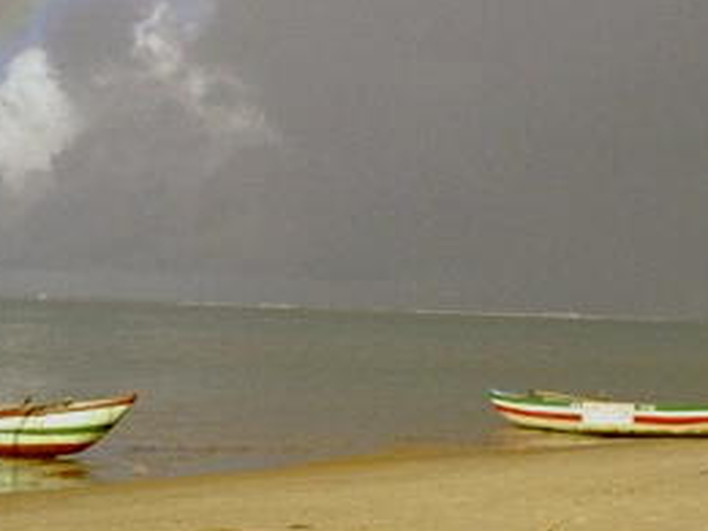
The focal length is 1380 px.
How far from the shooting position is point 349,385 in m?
59.6

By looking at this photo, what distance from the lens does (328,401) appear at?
160 feet

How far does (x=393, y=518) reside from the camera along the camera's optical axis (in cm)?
1431

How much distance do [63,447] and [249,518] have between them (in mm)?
12840

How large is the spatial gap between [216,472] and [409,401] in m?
24.5

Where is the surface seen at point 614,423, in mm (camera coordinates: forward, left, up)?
(34692, -6621, -4038)

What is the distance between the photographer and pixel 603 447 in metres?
31.2

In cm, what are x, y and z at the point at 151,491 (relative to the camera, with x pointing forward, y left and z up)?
(2212, 313, -353)

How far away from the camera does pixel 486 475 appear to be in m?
21.4

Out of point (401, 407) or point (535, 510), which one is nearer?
point (535, 510)

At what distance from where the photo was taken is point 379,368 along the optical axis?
7583 centimetres

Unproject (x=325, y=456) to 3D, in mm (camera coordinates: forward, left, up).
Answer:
(30739, 592, -4206)

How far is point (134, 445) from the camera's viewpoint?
3312 centimetres

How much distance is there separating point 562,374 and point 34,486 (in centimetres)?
5709

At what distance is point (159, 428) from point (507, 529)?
26.1 m

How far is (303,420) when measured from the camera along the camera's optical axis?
40585 mm

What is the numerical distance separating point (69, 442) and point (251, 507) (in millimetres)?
11196

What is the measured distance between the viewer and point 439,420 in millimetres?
42440

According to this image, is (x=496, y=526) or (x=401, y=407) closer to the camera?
(x=496, y=526)

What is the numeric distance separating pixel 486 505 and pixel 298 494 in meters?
4.36
